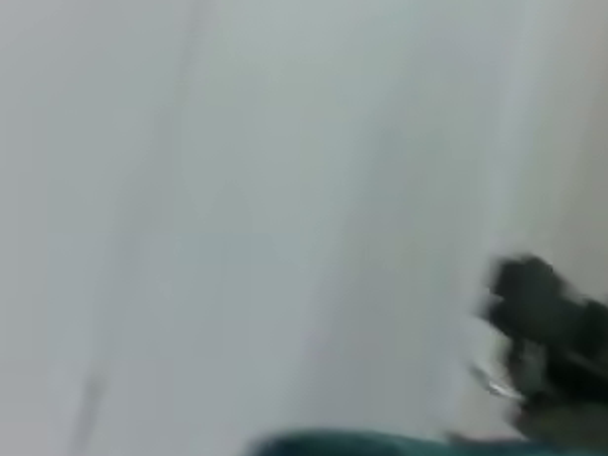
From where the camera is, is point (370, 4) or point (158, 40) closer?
point (158, 40)

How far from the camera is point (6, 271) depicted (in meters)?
0.621

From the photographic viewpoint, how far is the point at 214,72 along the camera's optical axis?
2.471 feet

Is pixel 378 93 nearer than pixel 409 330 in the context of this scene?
Yes

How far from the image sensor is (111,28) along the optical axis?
65.0 centimetres

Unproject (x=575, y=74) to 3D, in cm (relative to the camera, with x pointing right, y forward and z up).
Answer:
(33.8, 150.3, 19.2)

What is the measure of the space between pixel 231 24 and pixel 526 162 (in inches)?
28.02

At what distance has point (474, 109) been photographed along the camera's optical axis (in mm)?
1204

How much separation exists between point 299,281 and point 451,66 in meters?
0.298

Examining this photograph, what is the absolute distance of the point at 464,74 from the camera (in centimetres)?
115.3

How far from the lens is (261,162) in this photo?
0.837m

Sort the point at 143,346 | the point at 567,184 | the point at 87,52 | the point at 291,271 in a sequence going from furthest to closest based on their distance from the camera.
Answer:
the point at 567,184 > the point at 291,271 > the point at 143,346 > the point at 87,52

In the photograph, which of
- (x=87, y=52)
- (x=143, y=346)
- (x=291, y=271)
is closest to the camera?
(x=87, y=52)

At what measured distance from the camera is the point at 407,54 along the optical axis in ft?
3.349

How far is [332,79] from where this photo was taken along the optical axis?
904 mm

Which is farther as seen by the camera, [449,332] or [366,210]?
[449,332]

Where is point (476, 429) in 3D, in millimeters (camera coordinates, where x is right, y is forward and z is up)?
(210, 1474, -245)

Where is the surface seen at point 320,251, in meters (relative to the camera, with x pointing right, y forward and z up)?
(0.013, 0.958, -0.019)

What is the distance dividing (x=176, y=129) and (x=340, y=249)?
0.962 feet

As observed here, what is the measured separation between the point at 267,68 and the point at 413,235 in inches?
14.35

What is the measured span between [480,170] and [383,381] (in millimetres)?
258

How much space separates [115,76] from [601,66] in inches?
42.75

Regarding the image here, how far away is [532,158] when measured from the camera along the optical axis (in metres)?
1.421
